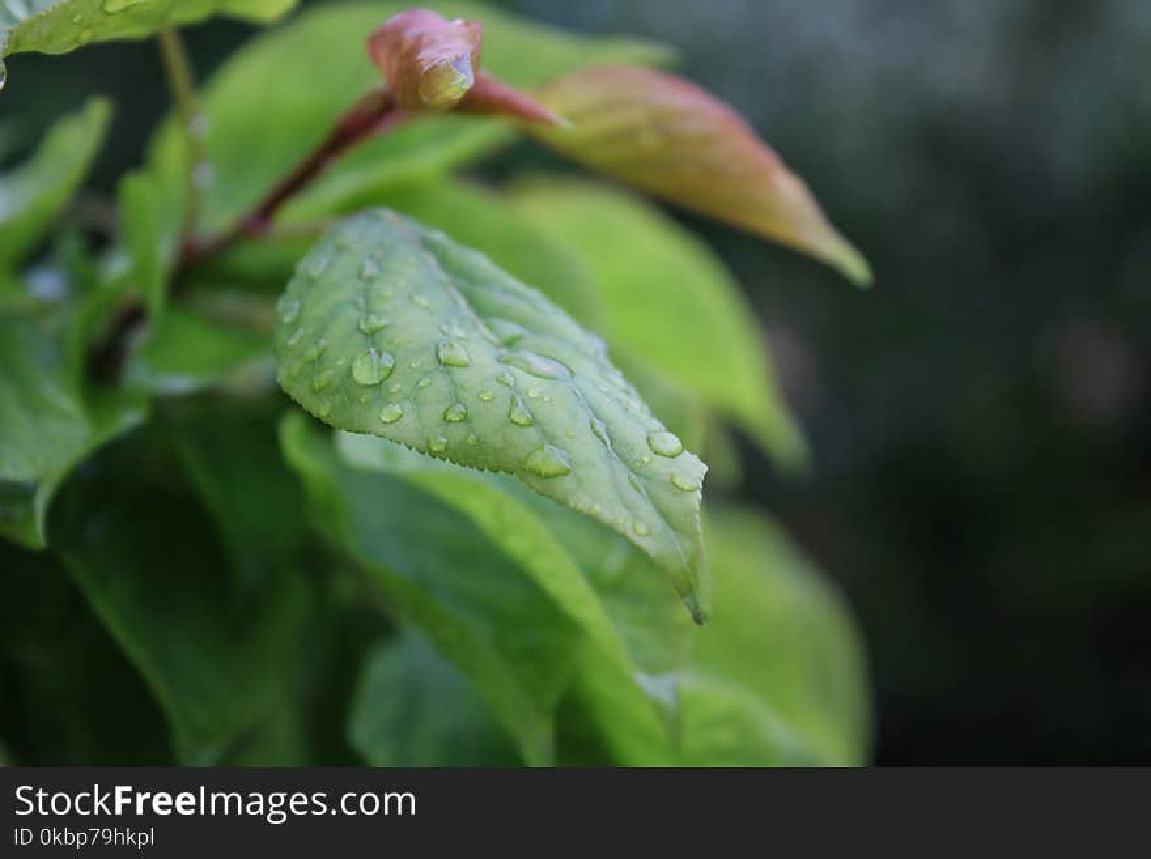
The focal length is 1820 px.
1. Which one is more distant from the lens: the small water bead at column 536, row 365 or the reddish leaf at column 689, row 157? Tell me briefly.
The reddish leaf sits farther back.
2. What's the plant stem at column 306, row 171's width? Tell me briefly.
Somewhere near 0.1 inches.
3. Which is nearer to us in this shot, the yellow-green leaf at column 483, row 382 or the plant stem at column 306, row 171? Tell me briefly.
I'd say the yellow-green leaf.
